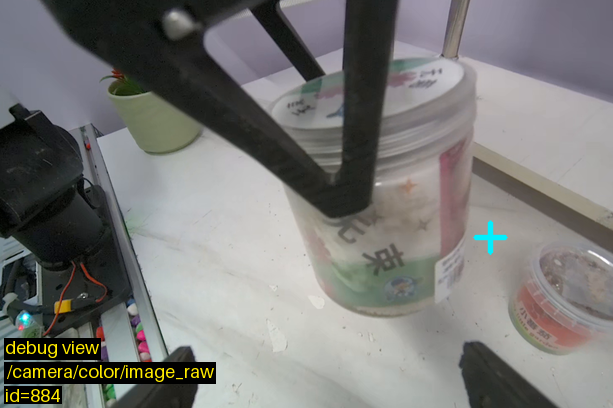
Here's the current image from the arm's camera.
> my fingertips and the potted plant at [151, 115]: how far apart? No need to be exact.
~43 cm.
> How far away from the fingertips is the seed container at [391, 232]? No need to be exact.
~5 cm.
